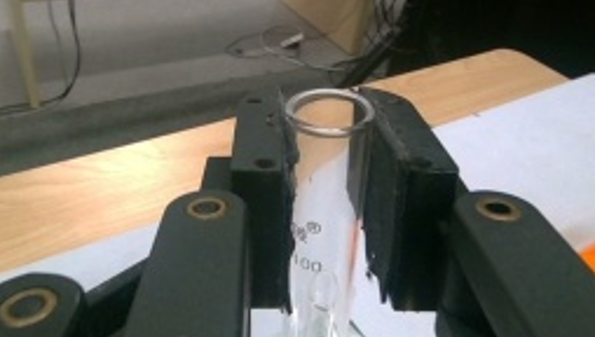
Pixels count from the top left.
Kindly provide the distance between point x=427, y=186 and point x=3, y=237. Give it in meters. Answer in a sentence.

As the crow flies, point x=427, y=186 to point x=3, y=237 is 0.312 meters.

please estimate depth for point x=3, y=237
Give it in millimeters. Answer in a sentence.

Along the camera's viewing axis, point x=3, y=237 is 312 millimeters out.

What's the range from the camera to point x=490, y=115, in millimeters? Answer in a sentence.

Point x=490, y=115 has a depth from the camera of 462 millimeters.

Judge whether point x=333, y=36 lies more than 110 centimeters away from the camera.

Yes.

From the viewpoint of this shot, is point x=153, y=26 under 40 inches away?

No.

